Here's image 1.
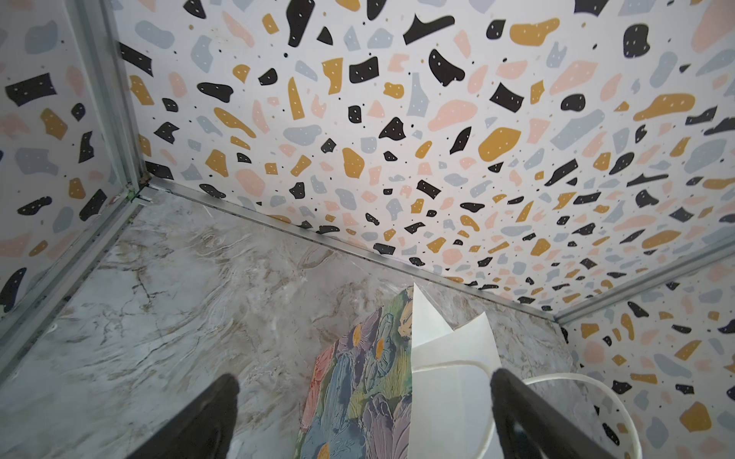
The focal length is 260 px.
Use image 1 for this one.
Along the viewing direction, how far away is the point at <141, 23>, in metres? 0.322 m
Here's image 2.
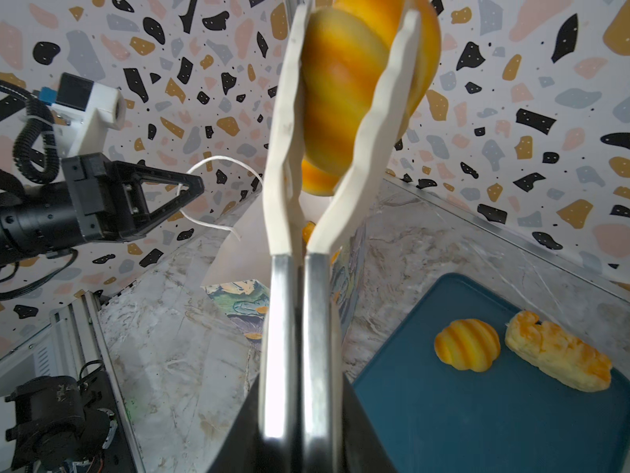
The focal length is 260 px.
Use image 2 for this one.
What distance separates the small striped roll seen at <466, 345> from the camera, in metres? 0.395 m
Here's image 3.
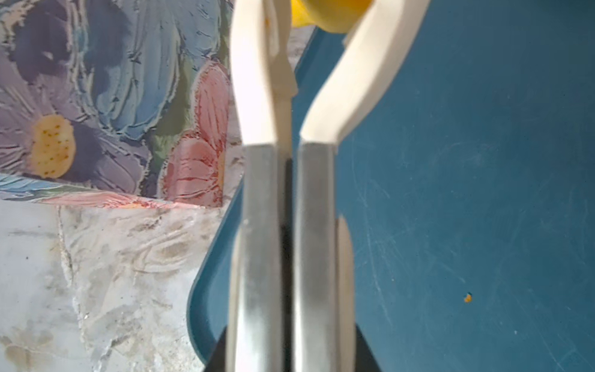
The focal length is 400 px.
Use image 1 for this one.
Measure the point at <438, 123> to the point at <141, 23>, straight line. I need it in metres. 0.410 m
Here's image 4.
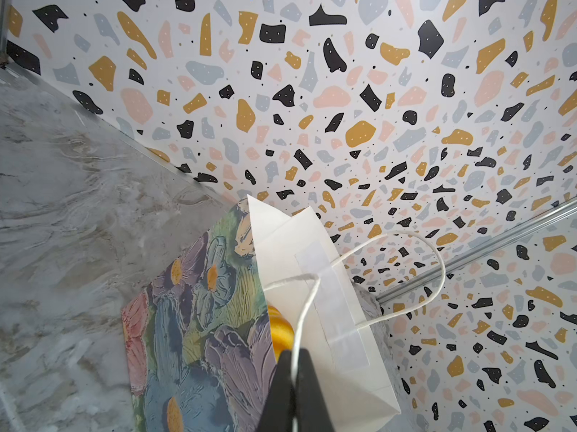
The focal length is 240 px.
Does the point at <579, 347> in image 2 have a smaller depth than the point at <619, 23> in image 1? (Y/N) N
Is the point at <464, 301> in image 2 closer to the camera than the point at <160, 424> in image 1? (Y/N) N
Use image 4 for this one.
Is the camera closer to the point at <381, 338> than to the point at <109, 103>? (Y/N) N
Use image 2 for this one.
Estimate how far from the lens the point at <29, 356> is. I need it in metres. 0.521 m
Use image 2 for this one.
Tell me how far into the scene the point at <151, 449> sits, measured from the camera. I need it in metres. 0.403 m
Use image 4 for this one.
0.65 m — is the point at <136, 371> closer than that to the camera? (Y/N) Y
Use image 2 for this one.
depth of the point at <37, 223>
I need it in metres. 0.209 m
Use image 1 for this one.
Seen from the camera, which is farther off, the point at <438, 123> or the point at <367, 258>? The point at <367, 258>
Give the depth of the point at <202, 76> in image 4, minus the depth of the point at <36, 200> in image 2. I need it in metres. 0.230 m
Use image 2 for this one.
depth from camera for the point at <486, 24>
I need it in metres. 0.404 m
